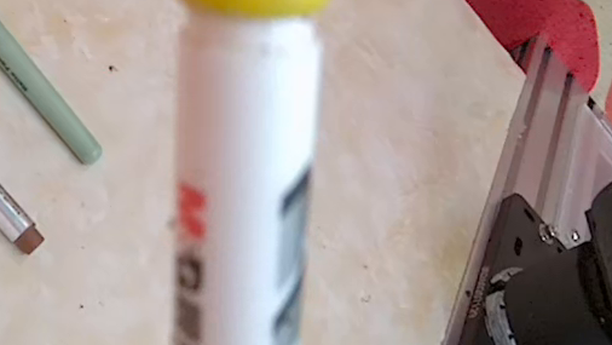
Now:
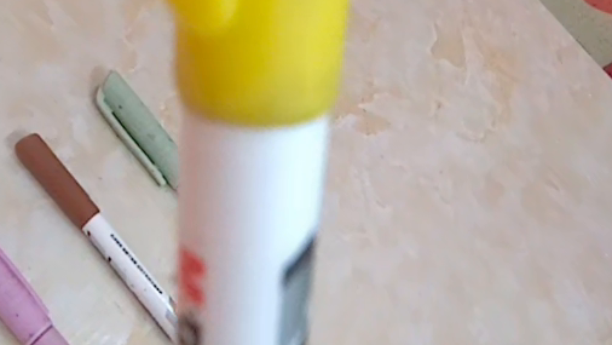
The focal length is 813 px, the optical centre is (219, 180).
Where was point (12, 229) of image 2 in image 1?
out of view
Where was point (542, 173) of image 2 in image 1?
[357, 37]
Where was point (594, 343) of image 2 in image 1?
[399, 196]
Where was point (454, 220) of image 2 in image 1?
hidden
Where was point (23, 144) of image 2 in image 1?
out of view
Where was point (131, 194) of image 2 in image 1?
out of view
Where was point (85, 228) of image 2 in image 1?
out of view
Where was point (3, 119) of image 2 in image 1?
out of view
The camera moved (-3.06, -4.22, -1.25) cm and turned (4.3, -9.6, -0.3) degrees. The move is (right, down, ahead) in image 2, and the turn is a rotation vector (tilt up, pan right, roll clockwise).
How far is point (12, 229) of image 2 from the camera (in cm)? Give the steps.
Match in image 1: out of view, so can't triangulate
Depth ≈ 32.4 cm
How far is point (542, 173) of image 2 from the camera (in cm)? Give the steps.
Match in image 1: (357, 37)
Lens distortion: small, but non-square pixels can throw off triangulation
Depth ≈ 52.0 cm
